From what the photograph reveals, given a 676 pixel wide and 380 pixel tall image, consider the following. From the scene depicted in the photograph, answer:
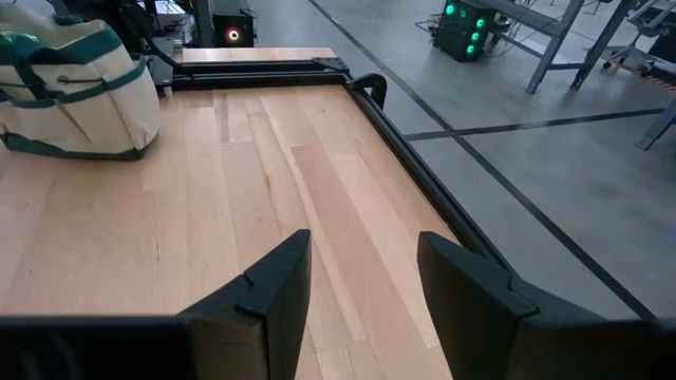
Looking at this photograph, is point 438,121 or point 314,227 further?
point 438,121

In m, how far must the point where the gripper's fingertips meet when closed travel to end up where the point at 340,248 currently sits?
0.257

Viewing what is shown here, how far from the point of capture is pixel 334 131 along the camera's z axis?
536 mm

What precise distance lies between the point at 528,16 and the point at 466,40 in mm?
548

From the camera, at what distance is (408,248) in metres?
0.372

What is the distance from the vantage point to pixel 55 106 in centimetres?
34.4

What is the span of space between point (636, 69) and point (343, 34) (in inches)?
120.55

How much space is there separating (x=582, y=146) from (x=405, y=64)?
1575 millimetres

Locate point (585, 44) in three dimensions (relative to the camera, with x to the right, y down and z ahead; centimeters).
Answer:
(264.9, -151.9, 360.5)

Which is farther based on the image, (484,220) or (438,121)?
(438,121)

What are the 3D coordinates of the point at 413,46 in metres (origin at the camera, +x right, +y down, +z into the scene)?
(0.793, -1.451, 3.518)

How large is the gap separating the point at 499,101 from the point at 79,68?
9.615 feet

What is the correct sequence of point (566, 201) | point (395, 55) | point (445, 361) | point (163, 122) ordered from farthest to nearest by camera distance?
point (395, 55) > point (566, 201) > point (163, 122) > point (445, 361)

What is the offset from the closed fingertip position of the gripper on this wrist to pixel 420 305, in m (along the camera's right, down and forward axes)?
(0.068, 0.092, 0.211)

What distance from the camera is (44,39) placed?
14.86 inches

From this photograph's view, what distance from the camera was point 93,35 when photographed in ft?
1.085

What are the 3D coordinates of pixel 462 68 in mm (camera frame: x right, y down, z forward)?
(1190, -1134, 3233)

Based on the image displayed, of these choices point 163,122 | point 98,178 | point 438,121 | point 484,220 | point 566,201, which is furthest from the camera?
point 438,121

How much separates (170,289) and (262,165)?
7.80 inches

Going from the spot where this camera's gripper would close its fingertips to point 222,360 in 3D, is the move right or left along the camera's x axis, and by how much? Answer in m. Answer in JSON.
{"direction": "left", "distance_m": 0.025}

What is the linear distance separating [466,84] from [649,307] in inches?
81.69

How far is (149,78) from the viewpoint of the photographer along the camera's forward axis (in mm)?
406

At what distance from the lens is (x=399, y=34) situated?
3.798 meters

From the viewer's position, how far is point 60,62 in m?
0.325

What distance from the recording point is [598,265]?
1.536 meters

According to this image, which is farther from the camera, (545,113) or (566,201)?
(545,113)

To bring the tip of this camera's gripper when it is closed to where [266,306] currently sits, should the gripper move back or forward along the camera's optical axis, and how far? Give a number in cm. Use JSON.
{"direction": "back", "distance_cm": 4.6}
